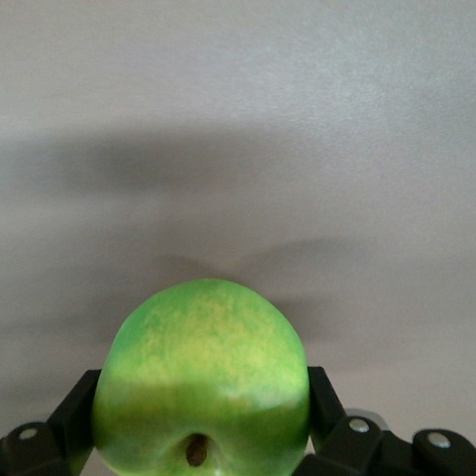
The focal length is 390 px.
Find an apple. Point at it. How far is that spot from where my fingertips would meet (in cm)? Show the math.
Where the fingertips would meet: at (205, 379), depth ≈ 16.4 cm
Apple: at (202, 396), depth ≈ 11.8 cm
Ahead = object depth - fingertip depth = 11.8 - 16.4 = -4.6 cm
Right of the fingertips ≈ 0.2 cm
Down from the fingertips ≈ -1.2 cm
Distance = sqrt(ahead^2 + right^2 + down^2) = sqrt((-4.6)^2 + 0.2^2 + (-1.2)^2) = 4.8 cm
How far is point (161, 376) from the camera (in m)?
0.120
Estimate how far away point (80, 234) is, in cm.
20.1
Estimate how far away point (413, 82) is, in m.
0.176
